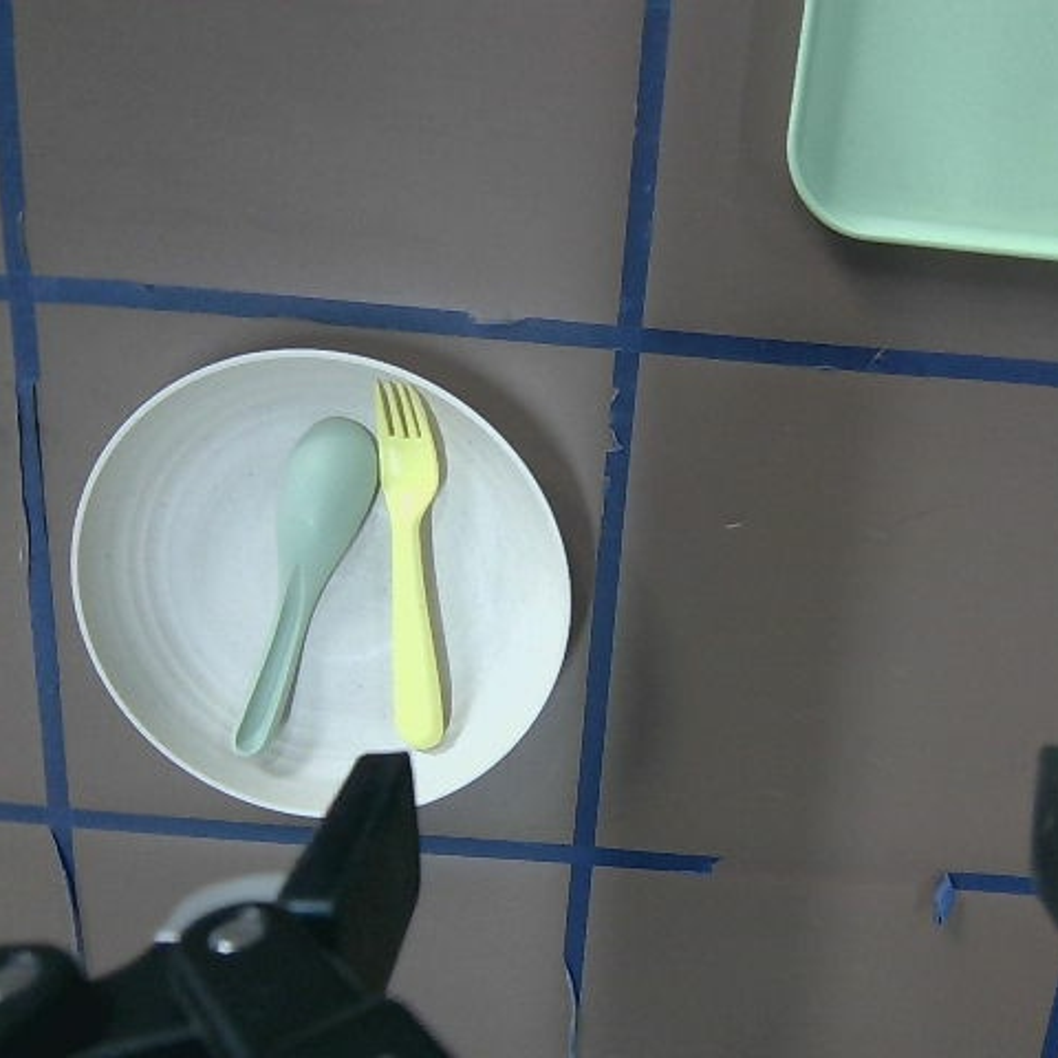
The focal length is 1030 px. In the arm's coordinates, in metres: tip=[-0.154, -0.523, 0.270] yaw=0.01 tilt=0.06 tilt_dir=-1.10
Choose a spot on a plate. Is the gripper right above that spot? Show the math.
Plate: pixel (177, 530)
Where the gripper would land: (673, 451)
Error right in the image ≈ -0.204 m
Error up in the image ≈ -0.026 m
Image right, in the arm's axes = (cos(yaw), sin(yaw)) = (cos(0.01), sin(0.01)) = (1.000, 0.010)
Image up, in the arm's axes = (-sin(yaw), cos(yaw)) = (-0.010, 1.000)
Move = error right * image right + error up * image up = -0.204 * (1.000, 0.010) + (-0.026) * (-0.010, 1.000) = (-0.204, -0.028) m
Target = tip + move = (-0.154, -0.523) + (-0.204, -0.028) = (-0.358, -0.551) m
Length of the move = sqrt((-0.204)^2 + (-0.028)^2) = 0.206 m
Lined up (within 0.02 m)? 0.206 >= 0.02, so no
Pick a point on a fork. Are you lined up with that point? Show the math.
Fork: pixel (402, 417)
Where the gripper would land: (673, 451)
Error right in the image ≈ -0.108 m
Error up in the image ≈ 0.018 m
Image right, in the arm's axes = (cos(yaw), sin(yaw)) = (cos(0.01), sin(0.01)) = (1.000, 0.010)
Image up, in the arm's axes = (-sin(yaw), cos(yaw)) = (-0.010, 1.000)
Move = error right * image right + error up * image up = -0.108 * (1.000, 0.010) + 0.018 * (-0.010, 1.000) = (-0.108, 0.017) m
Target = tip + move = (-0.154, -0.523) + (-0.108, 0.017) = (-0.262, -0.506) m
Length of the move = sqrt((-0.108)^2 + 0.017^2) = 0.109 m
Lined up (within 0.02 m)? 0.109 >= 0.02, so no
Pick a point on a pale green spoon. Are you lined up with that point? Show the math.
Pale green spoon: pixel (329, 479)
Where the gripper would land: (673, 451)
Error right in the image ≈ -0.138 m
Error up in the image ≈ -0.006 m
Image right, in the arm's axes = (cos(yaw), sin(yaw)) = (cos(0.01), sin(0.01)) = (1.000, 0.010)
Image up, in the arm's axes = (-sin(yaw), cos(yaw)) = (-0.010, 1.000)
Move = error right * image right + error up * image up = -0.138 * (1.000, 0.010) + (-0.006) * (-0.010, 1.000) = (-0.138, -0.007) m
Target = tip + move = (-0.154, -0.523) + (-0.138, -0.007) = (-0.292, -0.530) m
Length of the move = sqrt((-0.138)^2 + (-0.007)^2) = 0.138 m
Lined up (within 0.02 m)? 0.138 >= 0.02, so no
